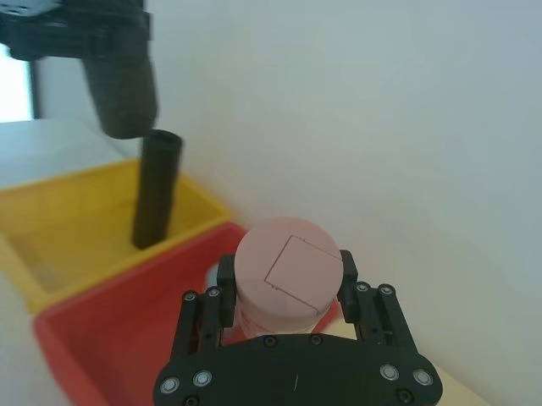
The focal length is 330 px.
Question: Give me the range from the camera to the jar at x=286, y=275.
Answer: About 15.2 cm.

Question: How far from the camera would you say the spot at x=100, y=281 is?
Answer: 30.8 cm from the camera.

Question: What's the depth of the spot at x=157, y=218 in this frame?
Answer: Approximately 40.8 cm.

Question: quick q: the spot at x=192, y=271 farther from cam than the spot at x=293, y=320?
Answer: yes

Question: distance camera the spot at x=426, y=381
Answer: I'd say 9.9 cm.

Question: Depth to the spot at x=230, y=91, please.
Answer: 43.9 cm or so.

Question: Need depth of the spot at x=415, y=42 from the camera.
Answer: The depth is 29.1 cm.

